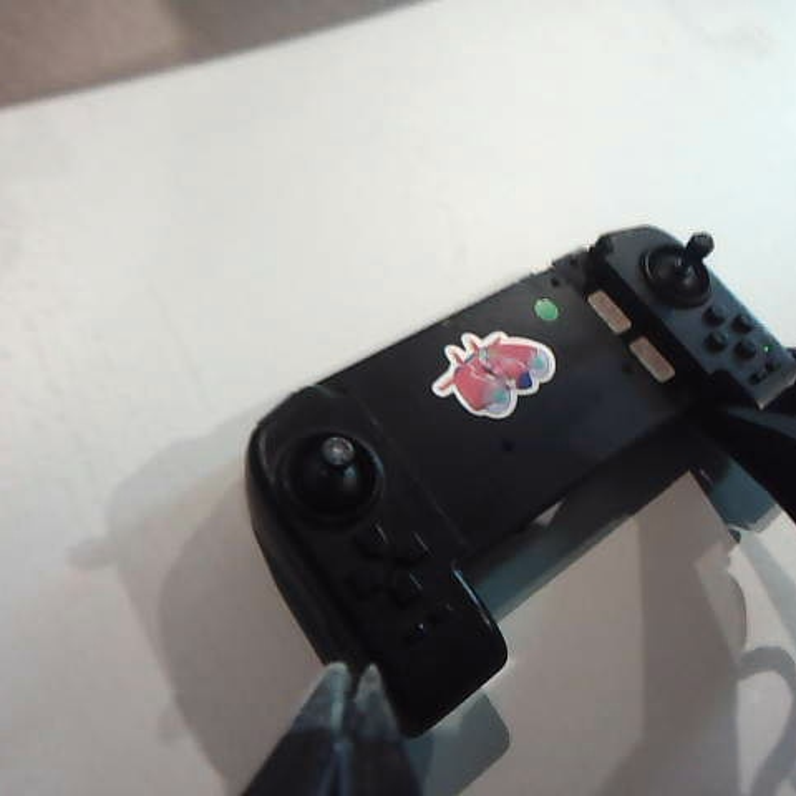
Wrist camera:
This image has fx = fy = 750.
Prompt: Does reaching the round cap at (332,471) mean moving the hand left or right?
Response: left

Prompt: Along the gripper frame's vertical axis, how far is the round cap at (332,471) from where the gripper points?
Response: down by 47 mm

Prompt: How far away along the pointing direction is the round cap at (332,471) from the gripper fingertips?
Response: 120 mm

